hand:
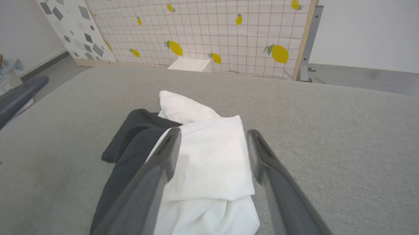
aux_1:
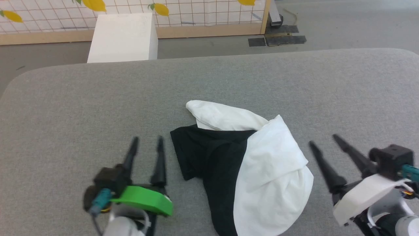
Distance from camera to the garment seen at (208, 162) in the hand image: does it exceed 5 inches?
yes
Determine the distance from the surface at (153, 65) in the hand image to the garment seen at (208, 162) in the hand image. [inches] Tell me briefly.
Approximately 44.9 inches.
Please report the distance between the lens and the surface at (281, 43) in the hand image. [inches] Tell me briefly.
31.4 inches.
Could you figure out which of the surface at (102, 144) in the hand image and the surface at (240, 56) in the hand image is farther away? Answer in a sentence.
It would be the surface at (240, 56) in the hand image.
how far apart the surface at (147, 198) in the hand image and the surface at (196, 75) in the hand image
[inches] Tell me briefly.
About 17.0 inches.
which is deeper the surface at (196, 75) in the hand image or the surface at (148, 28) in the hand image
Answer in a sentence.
The farther one is the surface at (148, 28) in the hand image.
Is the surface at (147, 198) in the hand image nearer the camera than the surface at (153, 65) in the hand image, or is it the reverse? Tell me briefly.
Going with the surface at (147, 198) in the hand image.
